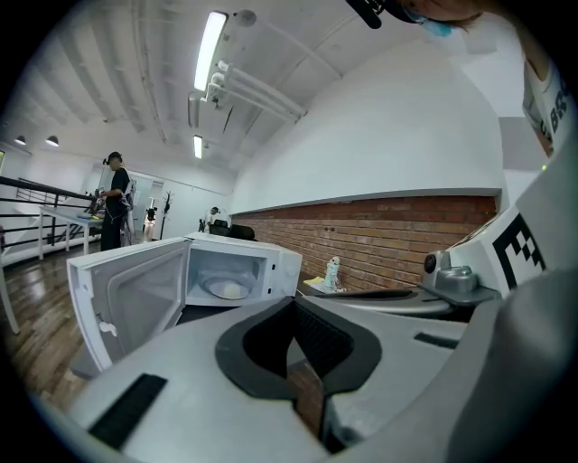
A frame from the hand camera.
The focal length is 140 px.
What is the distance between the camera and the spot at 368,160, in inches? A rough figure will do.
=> ~32 inches.
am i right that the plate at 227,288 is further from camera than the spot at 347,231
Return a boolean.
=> False
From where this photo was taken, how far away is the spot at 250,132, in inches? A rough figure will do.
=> ~102 inches.
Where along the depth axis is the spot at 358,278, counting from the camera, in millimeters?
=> ~875 millimeters.
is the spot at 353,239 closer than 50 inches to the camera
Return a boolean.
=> True
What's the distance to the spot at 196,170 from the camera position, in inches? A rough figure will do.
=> ~151 inches.
